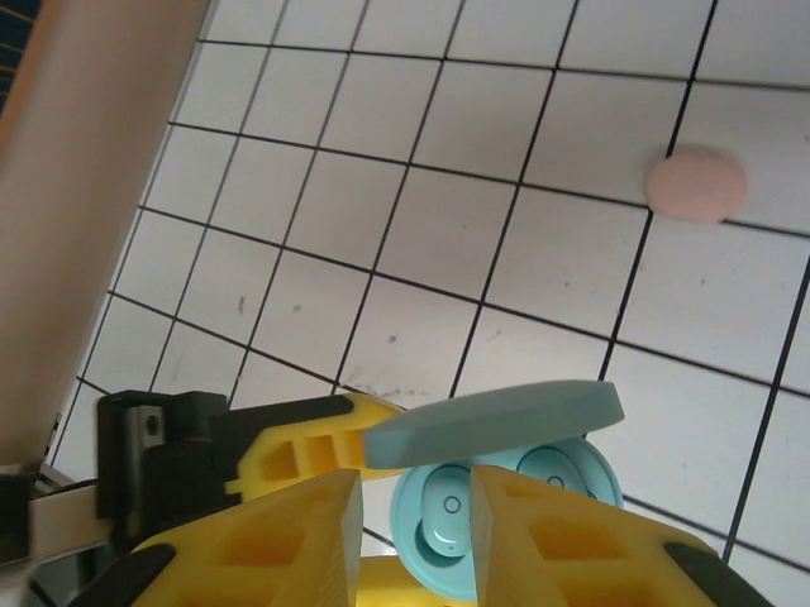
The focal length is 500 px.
(1) From which side should air be blown at the lid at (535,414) to move it toward the photo's middle, left or right?
Solution: right
(2) If the items were listed from top to bottom as they appear in the image, would the lid come before the tile at (479,127)?
Solution: no
(3) Is the sign of range_to(the lid) minus range_to(the tile at (479,127)) positive or negative?
Solution: negative
(4) To make the lid as far from the camera as the tile at (479,127), which way would the lid need to move, toward the camera or away from the camera?
Solution: away from the camera
(5) If you index the photo as a matrix with rows counted from the top, does the tile at (479,127) sit in an earlier row than the lid?
Solution: yes
